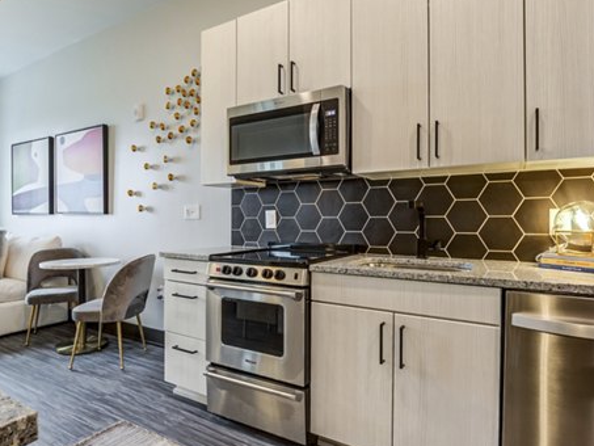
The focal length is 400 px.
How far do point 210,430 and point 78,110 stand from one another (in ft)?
12.0

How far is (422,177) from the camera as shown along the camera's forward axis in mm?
2362

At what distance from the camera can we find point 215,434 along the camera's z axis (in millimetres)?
2173

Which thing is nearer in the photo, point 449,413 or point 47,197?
point 449,413

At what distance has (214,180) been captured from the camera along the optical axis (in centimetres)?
273

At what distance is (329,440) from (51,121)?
14.9 ft

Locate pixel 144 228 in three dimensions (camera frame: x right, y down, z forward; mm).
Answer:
(-1422, 53, 3668)

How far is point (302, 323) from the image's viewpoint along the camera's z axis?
6.61ft

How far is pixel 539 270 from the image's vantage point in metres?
1.80

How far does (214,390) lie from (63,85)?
155 inches

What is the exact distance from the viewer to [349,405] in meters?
1.94

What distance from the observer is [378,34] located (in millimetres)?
2117

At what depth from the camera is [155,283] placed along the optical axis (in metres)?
3.58

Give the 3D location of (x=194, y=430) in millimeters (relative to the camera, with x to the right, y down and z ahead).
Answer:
(-566, 1139, 2208)

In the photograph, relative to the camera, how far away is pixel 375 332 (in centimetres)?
187

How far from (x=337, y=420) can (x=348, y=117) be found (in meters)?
1.55

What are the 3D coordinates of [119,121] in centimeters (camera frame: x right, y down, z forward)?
(-175, -100, 384)

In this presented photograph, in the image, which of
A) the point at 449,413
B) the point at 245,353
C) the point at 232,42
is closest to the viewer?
the point at 449,413

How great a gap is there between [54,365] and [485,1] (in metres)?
3.71

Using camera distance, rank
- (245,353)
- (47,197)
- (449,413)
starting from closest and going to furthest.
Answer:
(449,413), (245,353), (47,197)

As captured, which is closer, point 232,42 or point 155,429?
point 155,429

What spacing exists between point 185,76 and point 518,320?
2.97m

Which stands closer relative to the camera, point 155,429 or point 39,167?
point 155,429
